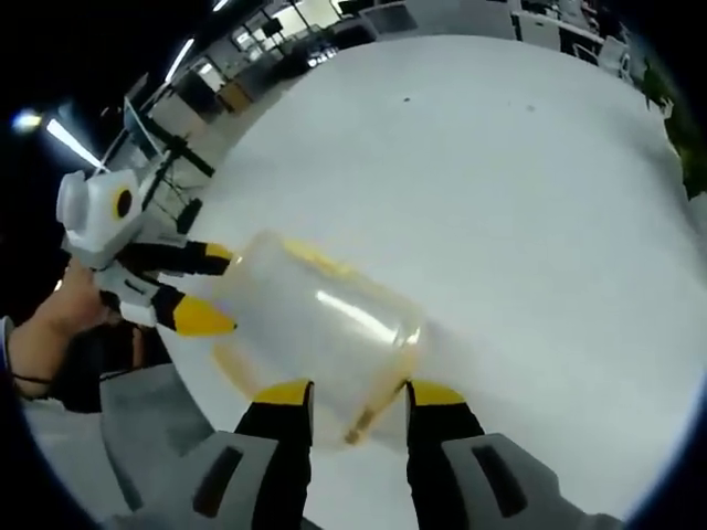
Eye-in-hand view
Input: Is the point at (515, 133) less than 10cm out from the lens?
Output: no
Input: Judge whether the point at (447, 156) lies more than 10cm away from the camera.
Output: yes
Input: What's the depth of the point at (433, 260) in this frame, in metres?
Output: Depth: 0.201m.
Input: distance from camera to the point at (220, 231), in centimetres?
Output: The camera is 36.9cm from the point at (220, 231).
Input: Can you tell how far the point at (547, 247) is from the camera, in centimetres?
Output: Roughly 15.9cm.
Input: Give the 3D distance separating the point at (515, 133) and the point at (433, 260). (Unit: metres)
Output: That's roughly 0.222m.
